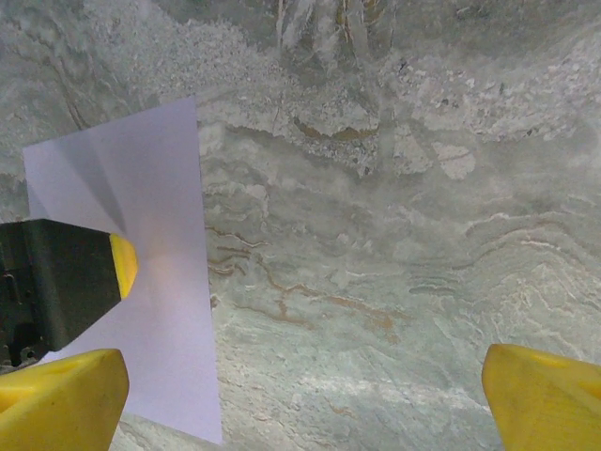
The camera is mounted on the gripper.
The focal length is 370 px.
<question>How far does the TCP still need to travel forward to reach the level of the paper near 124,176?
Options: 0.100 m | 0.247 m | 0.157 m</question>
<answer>0.157 m</answer>
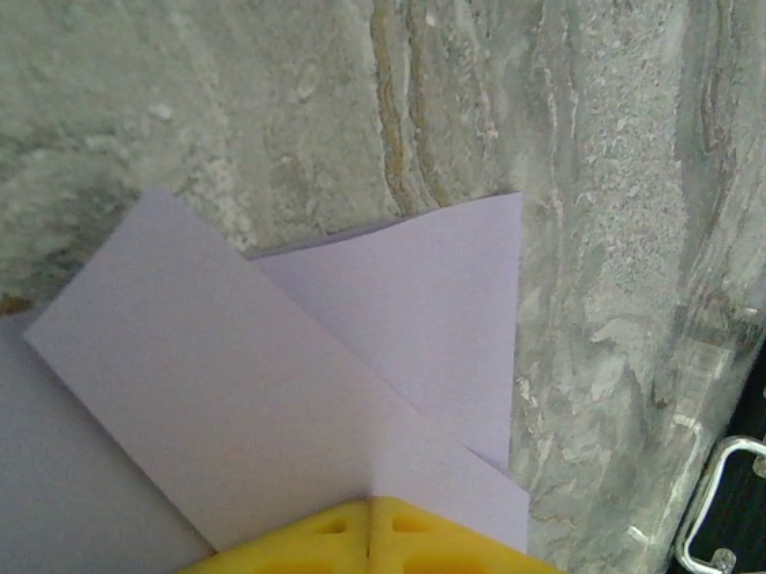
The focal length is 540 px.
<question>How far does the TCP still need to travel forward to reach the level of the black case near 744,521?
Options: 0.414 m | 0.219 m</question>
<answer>0.219 m</answer>
